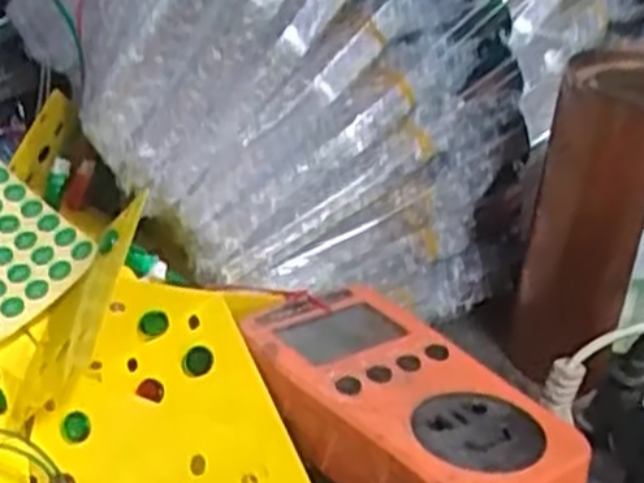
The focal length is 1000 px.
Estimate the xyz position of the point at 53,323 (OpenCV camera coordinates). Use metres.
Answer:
(-0.108, 0.033, 0.393)

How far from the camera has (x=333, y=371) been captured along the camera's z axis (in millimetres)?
347

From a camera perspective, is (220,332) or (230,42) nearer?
(220,332)

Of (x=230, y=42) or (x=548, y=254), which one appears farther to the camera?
(x=548, y=254)

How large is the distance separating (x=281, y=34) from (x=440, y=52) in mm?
78

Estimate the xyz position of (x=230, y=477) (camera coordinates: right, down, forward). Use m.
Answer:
(-0.031, 0.079, 0.331)

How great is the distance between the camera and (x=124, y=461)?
349mm

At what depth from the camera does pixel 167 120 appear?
1.356 ft

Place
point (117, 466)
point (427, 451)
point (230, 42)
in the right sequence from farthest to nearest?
point (230, 42), point (117, 466), point (427, 451)

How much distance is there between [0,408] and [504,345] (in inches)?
9.71

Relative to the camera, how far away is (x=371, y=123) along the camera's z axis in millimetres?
442

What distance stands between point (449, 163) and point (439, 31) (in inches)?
2.37

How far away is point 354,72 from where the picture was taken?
0.443m

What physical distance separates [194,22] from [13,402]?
0.556ft

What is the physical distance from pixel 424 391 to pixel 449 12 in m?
0.195

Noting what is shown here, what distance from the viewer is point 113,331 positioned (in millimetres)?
375

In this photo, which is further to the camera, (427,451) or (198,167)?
(198,167)

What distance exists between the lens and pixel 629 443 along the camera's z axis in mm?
364

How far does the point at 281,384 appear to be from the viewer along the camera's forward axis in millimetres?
349

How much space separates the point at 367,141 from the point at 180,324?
0.414ft

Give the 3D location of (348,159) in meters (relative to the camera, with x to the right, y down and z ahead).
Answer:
(0.011, -0.036, 0.440)

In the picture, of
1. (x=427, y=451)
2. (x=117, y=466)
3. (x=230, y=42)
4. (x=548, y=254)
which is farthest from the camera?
(x=548, y=254)

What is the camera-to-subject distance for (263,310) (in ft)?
1.244
